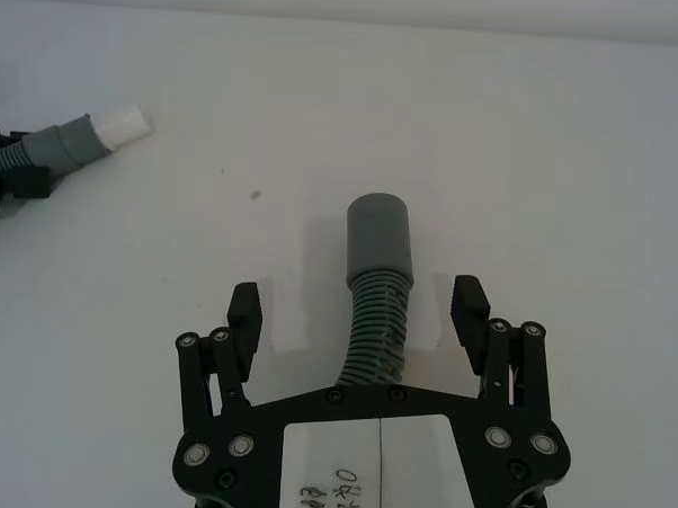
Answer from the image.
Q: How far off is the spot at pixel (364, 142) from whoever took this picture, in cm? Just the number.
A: 23.8
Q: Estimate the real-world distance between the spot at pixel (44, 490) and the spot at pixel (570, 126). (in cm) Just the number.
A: 28.7
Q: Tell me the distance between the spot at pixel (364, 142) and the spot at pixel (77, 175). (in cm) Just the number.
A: 16.4
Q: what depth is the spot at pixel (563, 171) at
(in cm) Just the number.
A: 21.5
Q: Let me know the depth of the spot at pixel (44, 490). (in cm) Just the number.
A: 16.8
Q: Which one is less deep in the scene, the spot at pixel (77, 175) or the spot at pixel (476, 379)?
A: spot at pixel (476, 379)
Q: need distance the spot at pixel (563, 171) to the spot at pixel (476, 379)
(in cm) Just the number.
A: 11.4
